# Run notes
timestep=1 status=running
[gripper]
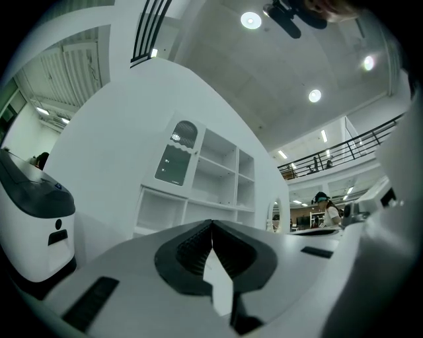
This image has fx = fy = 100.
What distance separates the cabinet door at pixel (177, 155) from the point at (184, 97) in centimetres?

About 110.3 cm

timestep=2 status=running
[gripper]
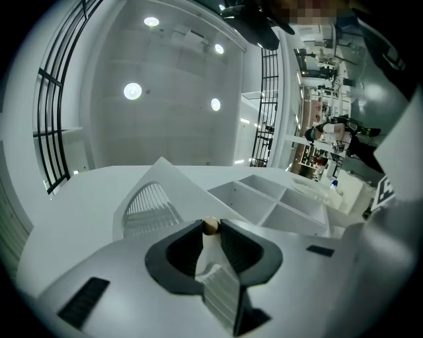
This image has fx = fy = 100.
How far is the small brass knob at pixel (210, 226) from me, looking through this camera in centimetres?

About 10.0 cm

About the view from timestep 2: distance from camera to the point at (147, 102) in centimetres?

About 288.3 cm

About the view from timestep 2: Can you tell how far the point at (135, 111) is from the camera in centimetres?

About 273.7 cm

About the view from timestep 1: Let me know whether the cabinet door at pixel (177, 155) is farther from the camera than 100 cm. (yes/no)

No

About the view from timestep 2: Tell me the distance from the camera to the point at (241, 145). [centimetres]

About 588.0 cm

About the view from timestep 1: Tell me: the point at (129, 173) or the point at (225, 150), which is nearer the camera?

The point at (129, 173)

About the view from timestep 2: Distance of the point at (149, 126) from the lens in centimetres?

About 328.4 cm

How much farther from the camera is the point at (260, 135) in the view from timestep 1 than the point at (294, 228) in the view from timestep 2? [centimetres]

499.0 cm

